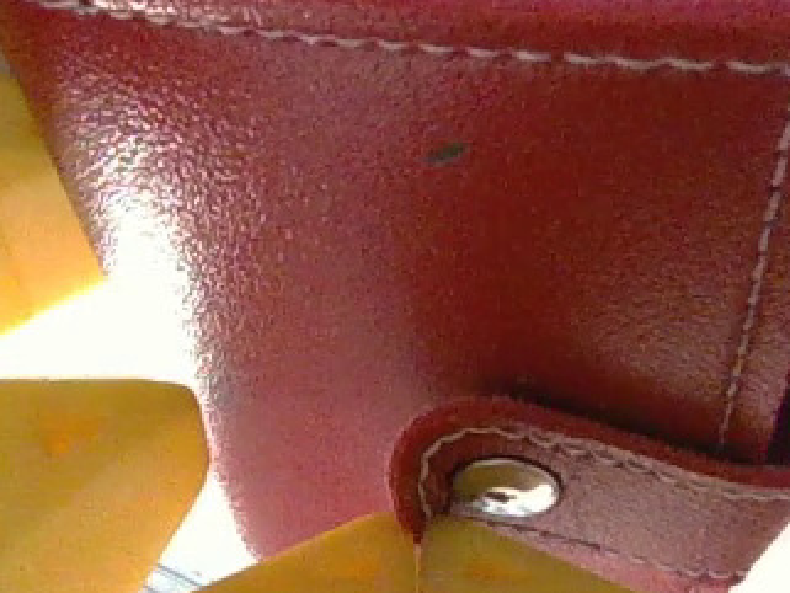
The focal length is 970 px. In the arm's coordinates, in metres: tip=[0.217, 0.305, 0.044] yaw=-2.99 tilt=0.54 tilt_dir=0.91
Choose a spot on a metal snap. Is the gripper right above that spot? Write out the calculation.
Metal snap: pixel (508, 488)
Going straight down, the gripper lands at: (531, 321)
Error right in the picture ≈ 0.006 m (measured in the arm's xy plane; from this camera angle, the point appears left of the landing spot)
Error up in the picture ≈ 0.008 m (measured in the arm's xy plane; from this camera angle, the point appears below the landing spot)
Picture right, in the arm's axes = (cos(yaw), sin(yaw)) = (cos(-2.99), sin(-2.99)) = (-0.989, -0.151)
Picture up, in the arm's axes = (-sin(yaw), cos(yaw)) = (0.151, -0.989)
Move = error right × picture right + error up × picture up = 0.006 × (-0.989, -0.151) + 0.008 × (0.151, -0.989) = (-0.005, -0.009) m
New position = tip + move = (0.217, 0.305) + (-0.005, -0.009) = (0.212, 0.296) m
Length of the move = √((-0.005)² + (-0.009)²) = 0.010 m
Lined up (within 0.02 m)? 0.010 < 0.02, so yes
